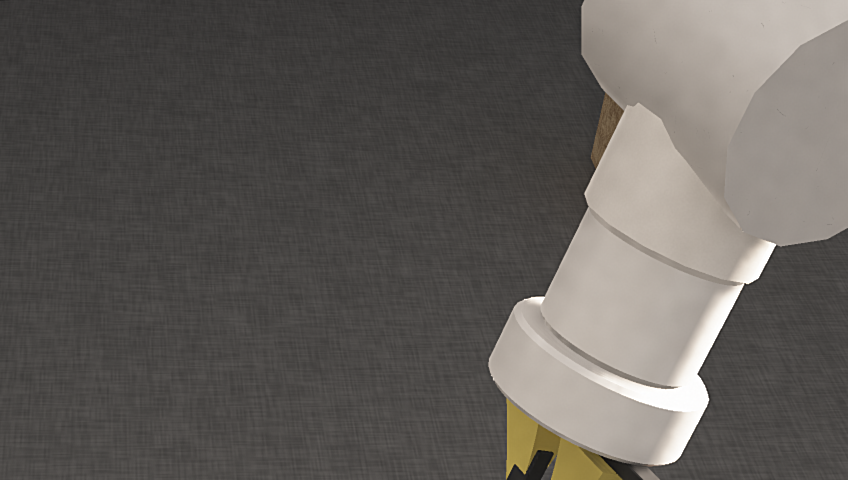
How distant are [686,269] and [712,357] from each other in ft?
7.660

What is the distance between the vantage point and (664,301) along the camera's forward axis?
0.578 m

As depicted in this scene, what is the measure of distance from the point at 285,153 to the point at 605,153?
2650 millimetres

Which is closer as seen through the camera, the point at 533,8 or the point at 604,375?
the point at 604,375

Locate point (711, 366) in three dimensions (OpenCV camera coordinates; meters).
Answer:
(0.494, 0.217, 2.845)

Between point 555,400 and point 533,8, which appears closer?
point 555,400

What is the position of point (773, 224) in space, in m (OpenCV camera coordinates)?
(0.119, -0.005, 0.561)

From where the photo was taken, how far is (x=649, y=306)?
0.579 meters

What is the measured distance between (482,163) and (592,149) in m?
0.234

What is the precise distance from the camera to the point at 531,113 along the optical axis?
3.486m

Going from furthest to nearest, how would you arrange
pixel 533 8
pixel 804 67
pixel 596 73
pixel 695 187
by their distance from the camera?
pixel 533 8 > pixel 596 73 > pixel 695 187 > pixel 804 67

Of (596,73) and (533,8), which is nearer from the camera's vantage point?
(596,73)

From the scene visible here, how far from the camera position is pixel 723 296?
586 mm

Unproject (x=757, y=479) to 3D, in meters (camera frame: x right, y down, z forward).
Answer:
(0.527, 0.379, 2.618)

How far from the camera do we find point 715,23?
544mm

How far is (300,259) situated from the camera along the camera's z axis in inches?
115.76

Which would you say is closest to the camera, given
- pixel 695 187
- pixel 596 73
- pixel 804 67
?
pixel 804 67

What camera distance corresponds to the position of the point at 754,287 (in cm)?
306.2

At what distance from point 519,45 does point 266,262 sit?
1067mm

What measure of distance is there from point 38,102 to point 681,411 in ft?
9.242

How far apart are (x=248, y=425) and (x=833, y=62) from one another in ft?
6.887

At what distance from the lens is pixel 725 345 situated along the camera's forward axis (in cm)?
290.1

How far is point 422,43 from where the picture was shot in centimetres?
368.0
